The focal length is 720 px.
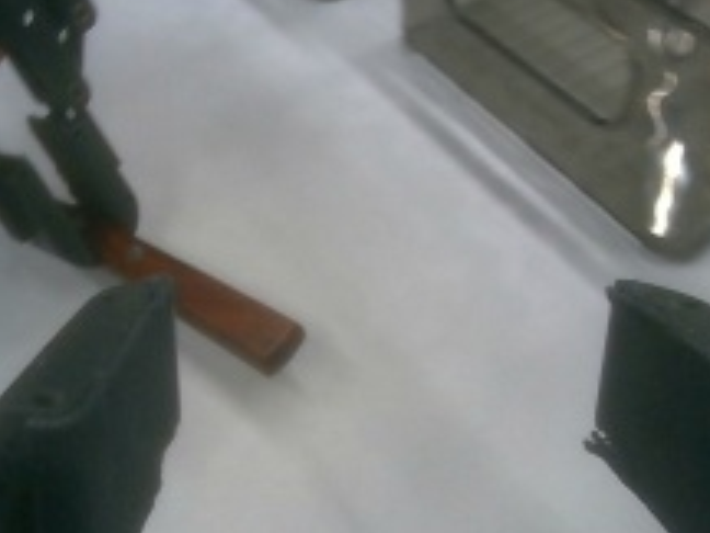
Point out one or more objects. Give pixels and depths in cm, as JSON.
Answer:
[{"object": "handle", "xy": [205, 314], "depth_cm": 21.0}]

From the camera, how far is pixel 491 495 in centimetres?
18.5

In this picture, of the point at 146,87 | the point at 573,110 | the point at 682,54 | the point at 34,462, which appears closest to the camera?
the point at 34,462

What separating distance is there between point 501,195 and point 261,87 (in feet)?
0.353

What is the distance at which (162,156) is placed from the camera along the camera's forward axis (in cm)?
26.6

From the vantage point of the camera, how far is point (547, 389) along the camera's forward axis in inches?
7.98

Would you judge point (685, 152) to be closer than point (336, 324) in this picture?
Yes

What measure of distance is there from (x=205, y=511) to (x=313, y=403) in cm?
4.1

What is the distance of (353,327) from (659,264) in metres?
0.098

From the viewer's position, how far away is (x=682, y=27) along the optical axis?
178 millimetres

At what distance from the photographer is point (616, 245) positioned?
0.763 feet

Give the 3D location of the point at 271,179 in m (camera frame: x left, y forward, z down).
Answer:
(0.031, 0.257, -0.031)

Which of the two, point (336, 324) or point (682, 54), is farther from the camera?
point (336, 324)

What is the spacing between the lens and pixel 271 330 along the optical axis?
204 mm

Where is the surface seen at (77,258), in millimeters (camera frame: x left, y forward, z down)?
(86, 218, -3)

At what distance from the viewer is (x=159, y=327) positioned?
0.294ft

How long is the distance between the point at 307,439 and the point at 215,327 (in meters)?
0.042

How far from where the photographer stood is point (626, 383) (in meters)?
0.095
